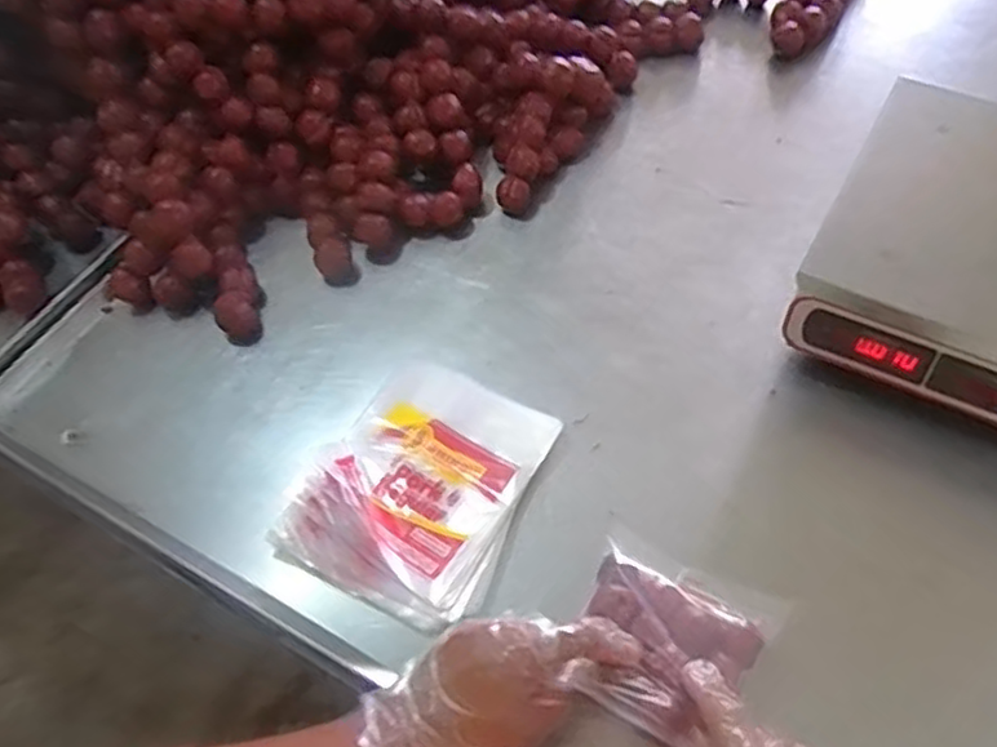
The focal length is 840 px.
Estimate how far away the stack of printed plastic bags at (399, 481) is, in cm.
68.0
